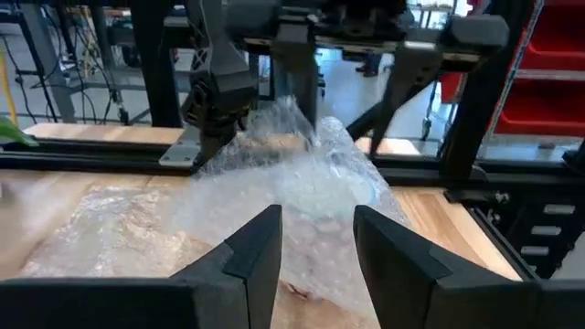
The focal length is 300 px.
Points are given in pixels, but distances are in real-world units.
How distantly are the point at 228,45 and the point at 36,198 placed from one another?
1.135 feet

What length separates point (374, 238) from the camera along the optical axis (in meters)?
0.086

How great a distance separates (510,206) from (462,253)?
22.8cm

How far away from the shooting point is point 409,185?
0.475 metres

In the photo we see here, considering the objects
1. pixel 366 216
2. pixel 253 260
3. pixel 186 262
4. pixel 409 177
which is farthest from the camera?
pixel 409 177

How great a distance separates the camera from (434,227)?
39.5 centimetres

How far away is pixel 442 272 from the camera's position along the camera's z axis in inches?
2.37

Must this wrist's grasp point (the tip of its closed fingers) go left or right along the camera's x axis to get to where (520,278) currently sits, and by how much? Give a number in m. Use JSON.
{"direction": "right", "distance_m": 0.233}

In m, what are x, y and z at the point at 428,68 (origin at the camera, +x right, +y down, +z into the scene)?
(0.089, -0.066, 0.196)

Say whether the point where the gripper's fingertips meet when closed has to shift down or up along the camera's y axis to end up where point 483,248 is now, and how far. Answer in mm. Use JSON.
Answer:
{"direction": "down", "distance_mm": 80}

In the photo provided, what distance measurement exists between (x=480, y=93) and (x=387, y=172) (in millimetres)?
171

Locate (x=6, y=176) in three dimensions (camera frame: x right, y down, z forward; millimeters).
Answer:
(-454, 15, 462)

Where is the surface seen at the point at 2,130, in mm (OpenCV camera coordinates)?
(-359, -46, 360)

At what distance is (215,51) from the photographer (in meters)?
0.372

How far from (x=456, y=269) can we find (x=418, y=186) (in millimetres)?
446

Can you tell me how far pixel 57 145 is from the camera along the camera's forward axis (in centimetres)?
52.2

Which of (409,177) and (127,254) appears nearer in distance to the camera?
(127,254)

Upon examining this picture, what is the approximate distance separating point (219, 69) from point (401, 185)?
12.69 inches

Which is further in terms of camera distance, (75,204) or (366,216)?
(75,204)

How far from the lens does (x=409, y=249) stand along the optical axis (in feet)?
0.232

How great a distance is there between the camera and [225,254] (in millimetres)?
67

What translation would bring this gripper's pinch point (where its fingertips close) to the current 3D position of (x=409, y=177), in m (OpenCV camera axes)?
(0.172, -0.003, 0.358)

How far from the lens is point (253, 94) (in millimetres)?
402

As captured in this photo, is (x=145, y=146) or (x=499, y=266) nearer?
(x=499, y=266)

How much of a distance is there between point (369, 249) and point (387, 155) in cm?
45.8

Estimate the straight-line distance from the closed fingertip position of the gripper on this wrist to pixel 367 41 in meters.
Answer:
0.148

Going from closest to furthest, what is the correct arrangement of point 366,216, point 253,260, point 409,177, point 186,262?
1. point 253,260
2. point 366,216
3. point 186,262
4. point 409,177
